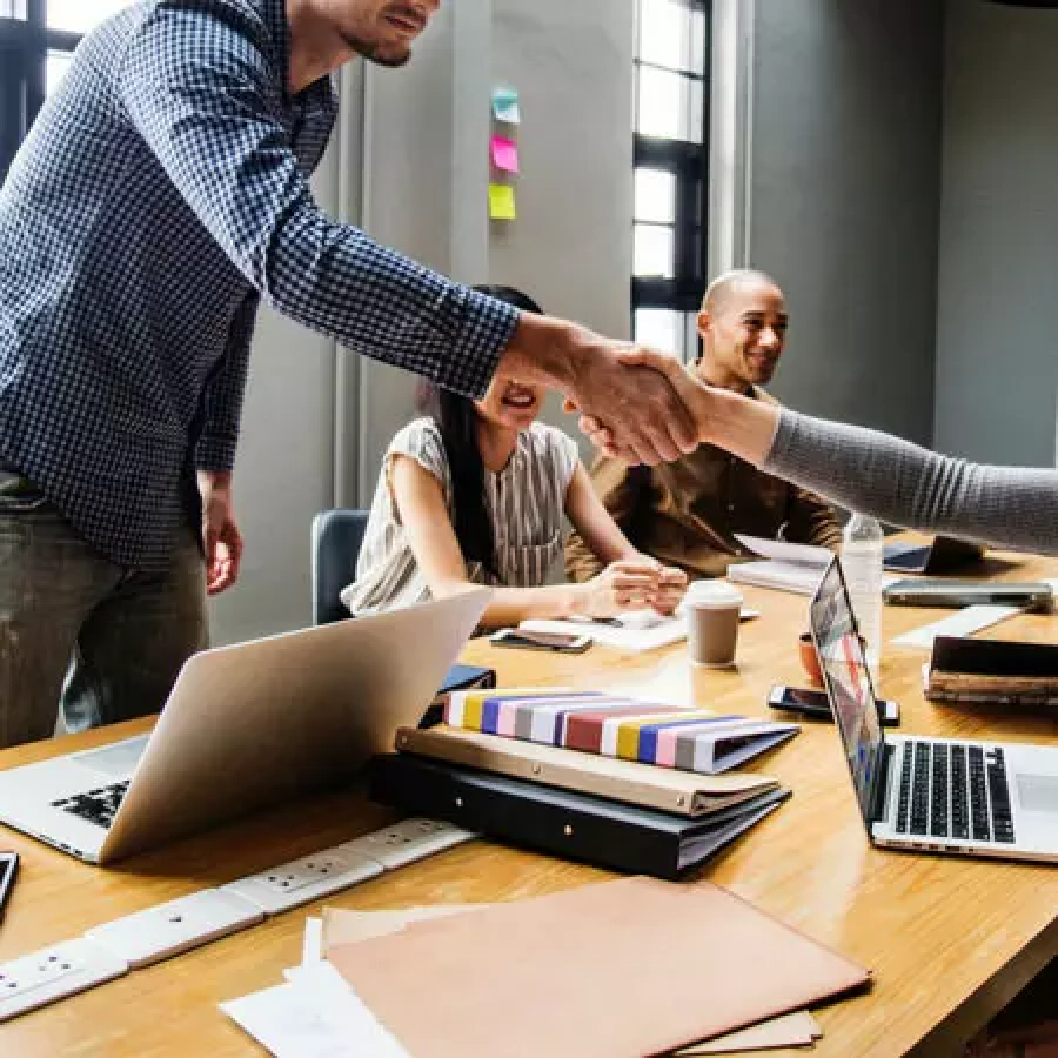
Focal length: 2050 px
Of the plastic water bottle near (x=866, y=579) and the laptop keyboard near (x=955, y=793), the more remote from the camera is the plastic water bottle.
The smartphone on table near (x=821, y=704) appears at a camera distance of 76.6 in.
